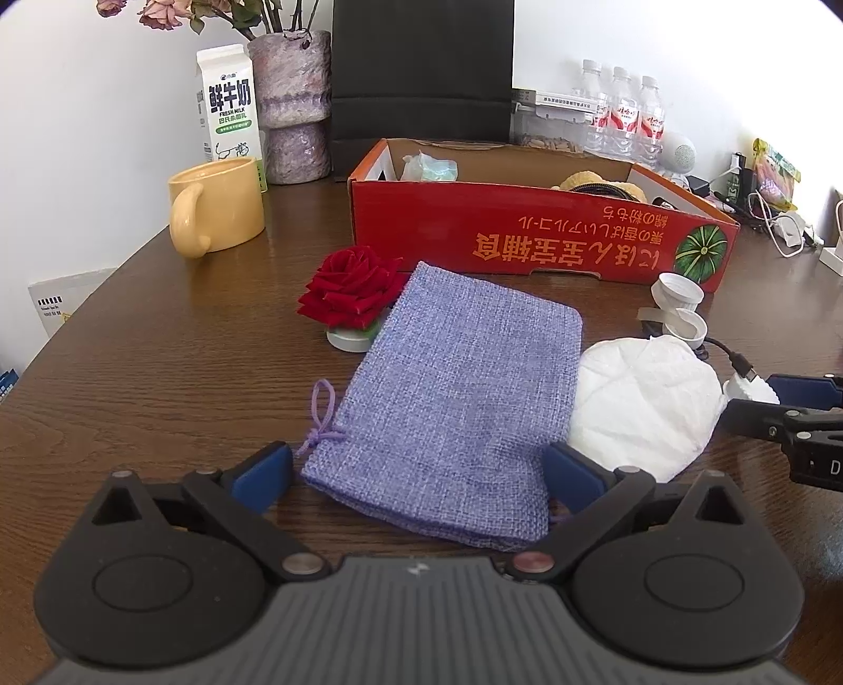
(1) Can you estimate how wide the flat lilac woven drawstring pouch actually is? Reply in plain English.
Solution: About 9.1 centimetres, judging by the image.
